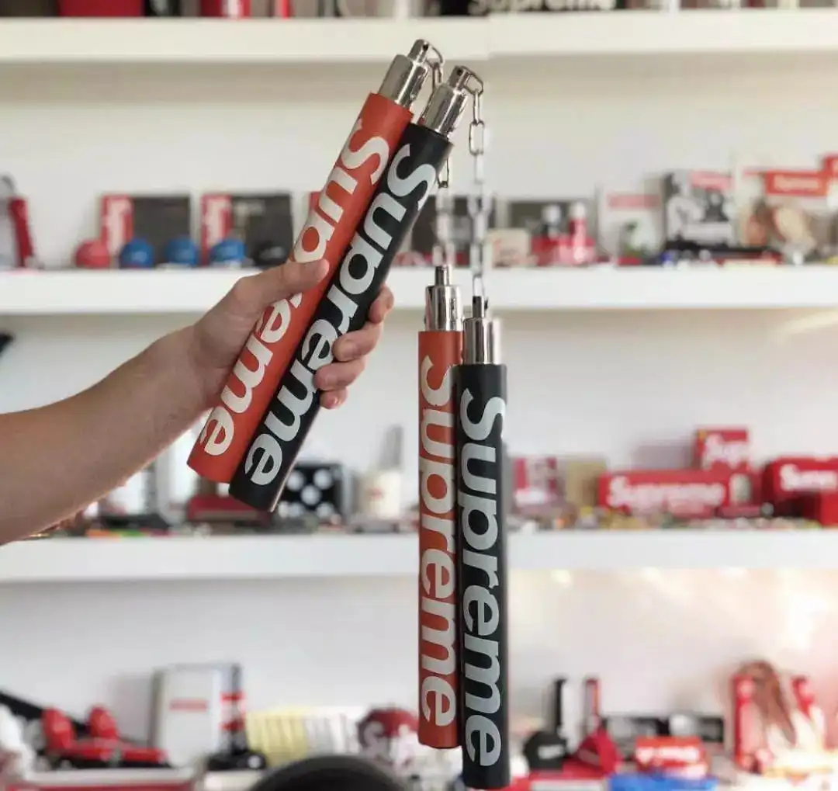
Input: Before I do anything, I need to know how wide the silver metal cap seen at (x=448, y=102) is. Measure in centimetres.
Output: 2.3 centimeters
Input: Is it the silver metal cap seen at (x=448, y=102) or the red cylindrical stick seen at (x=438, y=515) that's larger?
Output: Going with the red cylindrical stick.
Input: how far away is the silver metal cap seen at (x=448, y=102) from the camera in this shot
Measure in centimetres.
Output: 97.4 centimeters from the camera.
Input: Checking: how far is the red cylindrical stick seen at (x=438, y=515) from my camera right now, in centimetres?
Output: It's about 97.7 centimeters away.
